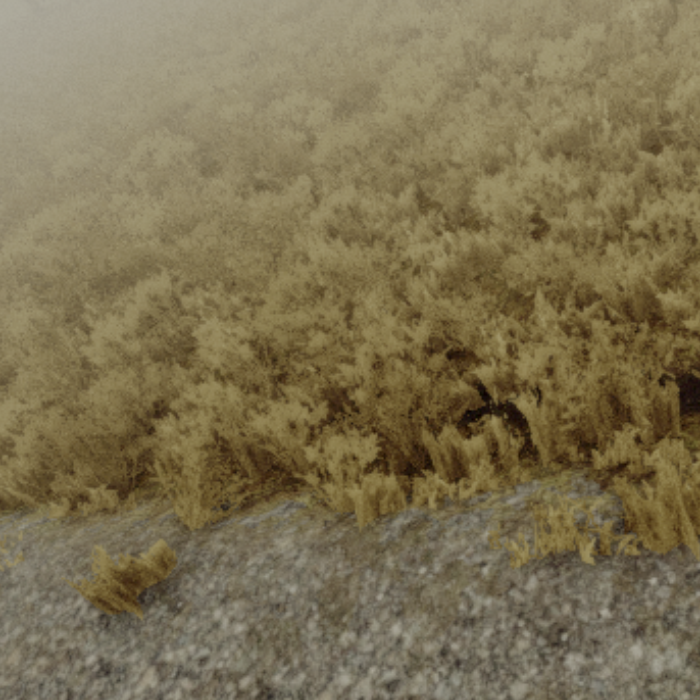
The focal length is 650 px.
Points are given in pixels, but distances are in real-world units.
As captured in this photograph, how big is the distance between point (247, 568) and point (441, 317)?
6.48 feet

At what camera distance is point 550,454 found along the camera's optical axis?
3.41 m

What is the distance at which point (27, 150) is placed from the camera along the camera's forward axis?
45.7 ft

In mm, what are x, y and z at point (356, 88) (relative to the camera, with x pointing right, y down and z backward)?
(143, -3162, -8097)

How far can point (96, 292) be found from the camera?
24.9 feet

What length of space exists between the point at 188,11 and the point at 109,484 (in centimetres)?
1665

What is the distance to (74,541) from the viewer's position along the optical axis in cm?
436

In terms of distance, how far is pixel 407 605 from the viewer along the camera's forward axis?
2795 millimetres

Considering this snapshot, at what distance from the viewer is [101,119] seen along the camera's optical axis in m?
13.3

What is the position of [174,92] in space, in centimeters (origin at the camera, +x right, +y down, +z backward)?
(-264, -406, -1110)

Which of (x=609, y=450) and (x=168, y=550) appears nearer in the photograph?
(x=609, y=450)

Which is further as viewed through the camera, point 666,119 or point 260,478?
point 666,119

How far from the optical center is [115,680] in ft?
10.9

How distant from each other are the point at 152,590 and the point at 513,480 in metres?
1.98

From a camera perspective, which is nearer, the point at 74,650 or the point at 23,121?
the point at 74,650

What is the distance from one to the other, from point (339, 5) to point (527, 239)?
27.9 ft

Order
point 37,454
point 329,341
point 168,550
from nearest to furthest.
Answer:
point 168,550 → point 329,341 → point 37,454

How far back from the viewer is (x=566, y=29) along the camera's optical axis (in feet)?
23.2

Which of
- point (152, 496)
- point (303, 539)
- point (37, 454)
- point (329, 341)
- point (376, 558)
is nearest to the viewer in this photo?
point (376, 558)

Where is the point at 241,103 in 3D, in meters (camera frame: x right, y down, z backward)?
(-1.37, -3.35, -9.37)

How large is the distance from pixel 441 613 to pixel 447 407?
1389 millimetres

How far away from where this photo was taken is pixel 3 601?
13.8ft

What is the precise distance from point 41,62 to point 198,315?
20.7m
